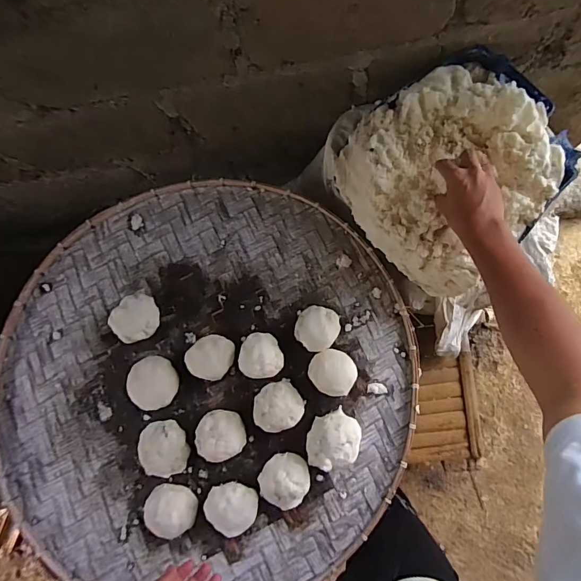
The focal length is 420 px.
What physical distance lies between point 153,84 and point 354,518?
752mm

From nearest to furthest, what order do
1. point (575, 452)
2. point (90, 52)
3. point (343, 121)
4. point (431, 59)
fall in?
point (575, 452) < point (90, 52) < point (431, 59) < point (343, 121)

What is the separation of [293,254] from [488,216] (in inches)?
13.91

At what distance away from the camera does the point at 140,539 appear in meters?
0.735

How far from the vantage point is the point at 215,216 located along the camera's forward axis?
0.788m

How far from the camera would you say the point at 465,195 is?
52.1cm

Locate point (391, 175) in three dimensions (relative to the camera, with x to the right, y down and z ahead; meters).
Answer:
(0.166, -0.186, 0.644)

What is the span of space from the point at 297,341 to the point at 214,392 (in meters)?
0.166

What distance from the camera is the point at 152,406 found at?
2.385 ft

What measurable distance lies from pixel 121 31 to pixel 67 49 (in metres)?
0.077

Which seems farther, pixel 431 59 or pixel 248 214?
pixel 248 214

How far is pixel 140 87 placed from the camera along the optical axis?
0.645 meters

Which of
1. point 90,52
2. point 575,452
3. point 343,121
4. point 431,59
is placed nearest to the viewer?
point 575,452

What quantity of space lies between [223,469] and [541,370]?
1.757ft

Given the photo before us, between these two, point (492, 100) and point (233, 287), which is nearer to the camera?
point (492, 100)

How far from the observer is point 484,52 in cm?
61.8

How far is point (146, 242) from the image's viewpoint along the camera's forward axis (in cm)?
80.3

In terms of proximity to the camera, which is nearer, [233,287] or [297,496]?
[297,496]

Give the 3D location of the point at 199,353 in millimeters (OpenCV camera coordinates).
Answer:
(-144, 100, 715)

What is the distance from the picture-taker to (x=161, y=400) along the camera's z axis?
73.1 cm

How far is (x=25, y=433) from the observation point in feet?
2.568

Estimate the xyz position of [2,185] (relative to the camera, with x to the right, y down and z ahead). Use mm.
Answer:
(-578, -219, 922)

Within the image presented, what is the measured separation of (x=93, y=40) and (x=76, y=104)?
157mm
